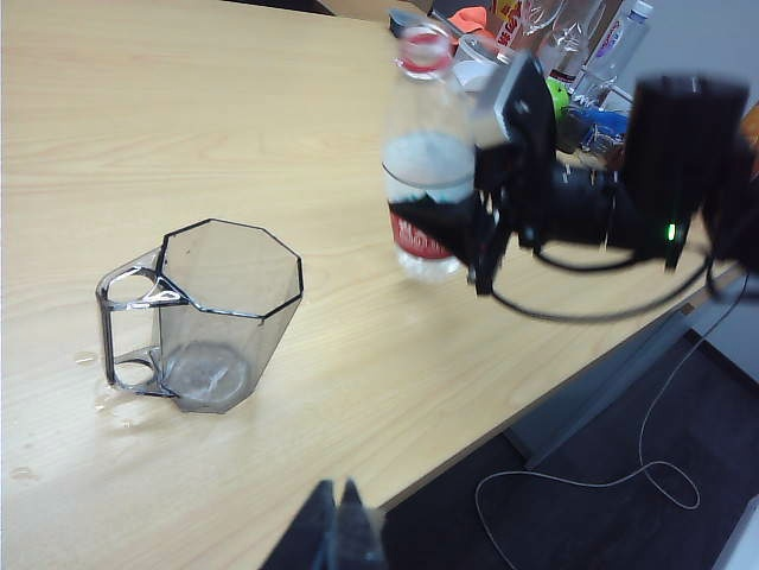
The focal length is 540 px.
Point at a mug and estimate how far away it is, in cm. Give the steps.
Pixel: (225, 293)
Opposite edges: (164, 396), (222, 221)
Span in pixels = sqrt((222 - 164)**2 + (396 - 221)**2) = 184 px
True span ~ 11.2 cm
Distance from the camera = focal length * true span / span in pixels = 540 * 11.2 / 184 = 32.9 cm
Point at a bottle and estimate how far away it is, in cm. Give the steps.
Pixel: (625, 32)
Opposite edges: (599, 44), (627, 62)
Span in pixels = sqrt((627 - 599)**2 + (62 - 44)**2) = 33 px
True span ~ 6.6 cm
Distance from the camera = focal length * true span / span in pixels = 540 * 6.6 / 33 = 108.0 cm
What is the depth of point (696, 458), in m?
1.75
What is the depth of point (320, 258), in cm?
49.9
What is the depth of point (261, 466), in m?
0.33
